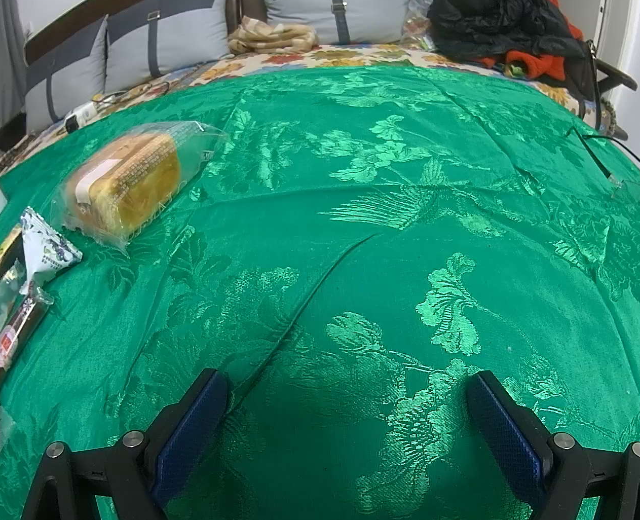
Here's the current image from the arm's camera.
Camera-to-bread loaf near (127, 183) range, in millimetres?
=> 163mm
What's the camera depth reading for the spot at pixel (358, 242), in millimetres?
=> 162mm
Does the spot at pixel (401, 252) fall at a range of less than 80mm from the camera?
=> Nope
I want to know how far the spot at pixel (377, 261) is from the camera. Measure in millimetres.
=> 152mm
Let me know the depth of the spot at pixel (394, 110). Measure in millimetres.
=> 284mm
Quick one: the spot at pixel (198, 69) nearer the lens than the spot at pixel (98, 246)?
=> Nope
